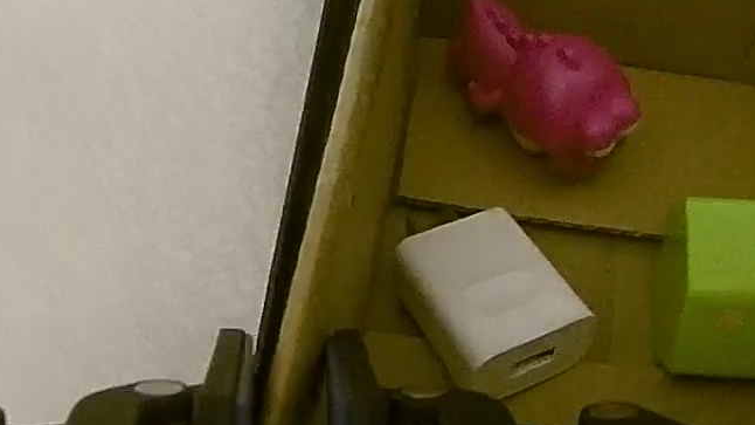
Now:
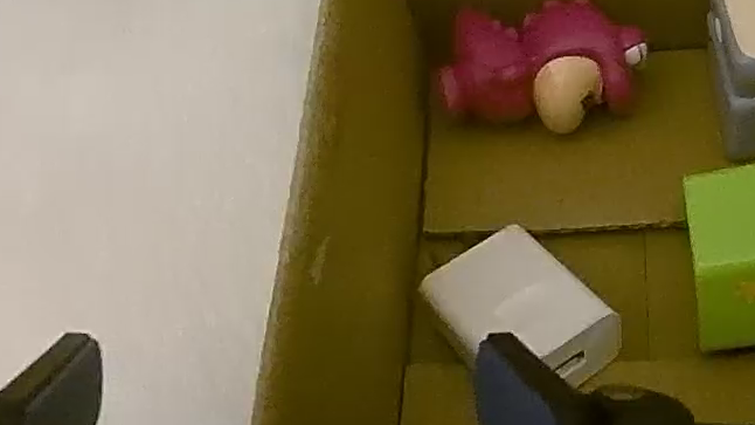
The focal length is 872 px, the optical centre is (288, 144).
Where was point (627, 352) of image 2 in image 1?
[591, 355]
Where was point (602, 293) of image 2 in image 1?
[580, 293]
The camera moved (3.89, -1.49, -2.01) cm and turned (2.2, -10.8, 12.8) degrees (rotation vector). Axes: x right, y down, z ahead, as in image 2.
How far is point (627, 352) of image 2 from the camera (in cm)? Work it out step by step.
Match in image 1: (591, 355)
Lens distortion: too large to triangulate
Depth ~ 21.7 cm
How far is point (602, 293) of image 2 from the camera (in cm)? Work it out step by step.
Match in image 1: (580, 293)
Lens distortion: too large to triangulate
Depth ~ 23.0 cm
